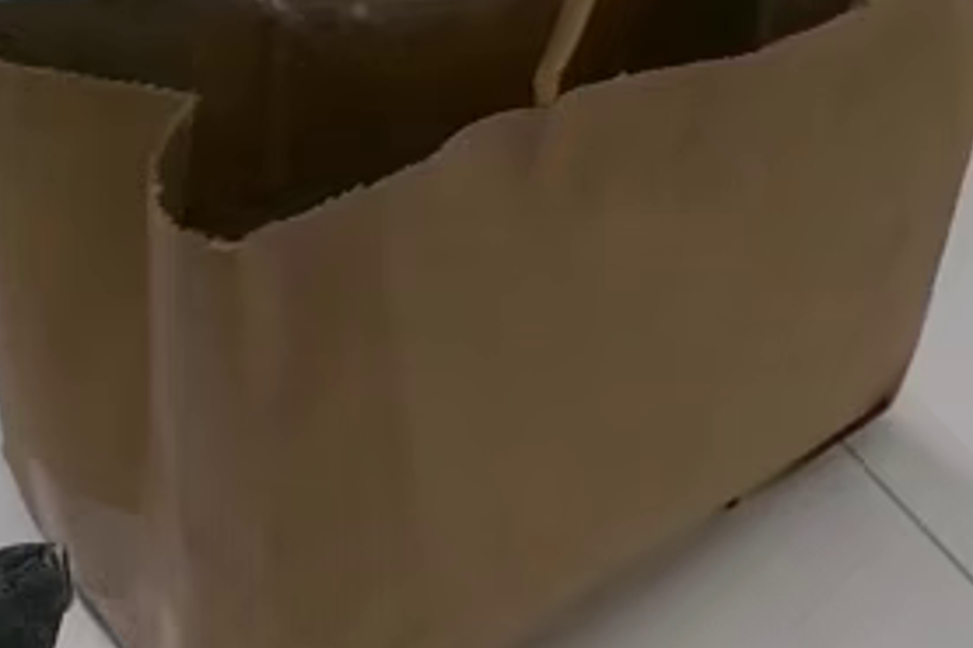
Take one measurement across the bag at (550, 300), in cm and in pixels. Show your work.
Real size ≈ 23.2 cm
Edges: (5, 429), (952, 206)
Apparent size = √((952 − 5)² + (429 − 206)²) = 973 px
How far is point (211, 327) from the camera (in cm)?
21.3
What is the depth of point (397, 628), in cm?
27.5
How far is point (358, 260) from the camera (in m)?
0.215
